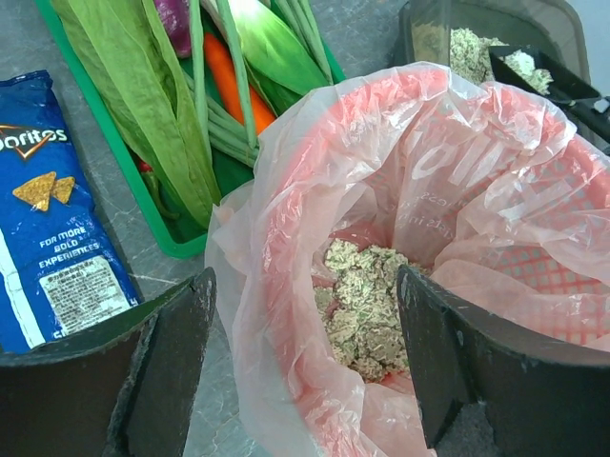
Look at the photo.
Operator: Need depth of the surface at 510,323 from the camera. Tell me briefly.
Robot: 0.091 m from the camera.
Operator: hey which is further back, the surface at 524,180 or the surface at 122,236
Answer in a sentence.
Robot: The surface at 122,236 is farther.
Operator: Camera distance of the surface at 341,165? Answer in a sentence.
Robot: I'd say 0.199 m.
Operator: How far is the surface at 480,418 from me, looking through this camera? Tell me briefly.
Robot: 0.077 m or so.
